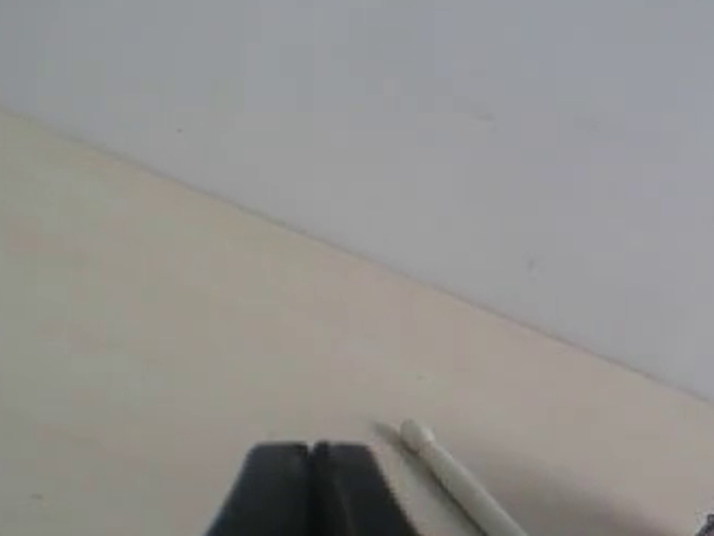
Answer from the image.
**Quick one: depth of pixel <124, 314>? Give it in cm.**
53

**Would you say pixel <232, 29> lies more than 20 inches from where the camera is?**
Yes.

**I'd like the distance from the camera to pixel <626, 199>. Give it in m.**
0.70

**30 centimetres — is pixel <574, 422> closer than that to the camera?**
No.

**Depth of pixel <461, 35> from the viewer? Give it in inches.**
26

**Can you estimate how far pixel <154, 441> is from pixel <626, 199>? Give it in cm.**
38

